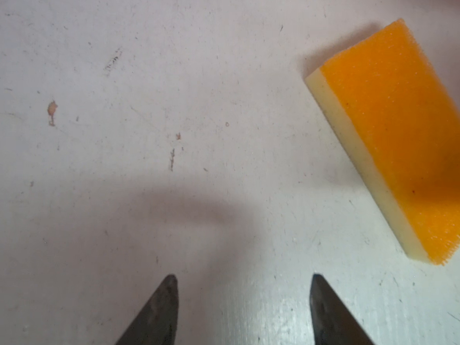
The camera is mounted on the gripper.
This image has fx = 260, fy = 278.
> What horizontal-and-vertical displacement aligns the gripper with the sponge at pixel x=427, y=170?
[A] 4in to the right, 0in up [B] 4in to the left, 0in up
[A]
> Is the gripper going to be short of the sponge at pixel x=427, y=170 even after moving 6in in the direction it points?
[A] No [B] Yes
[A]
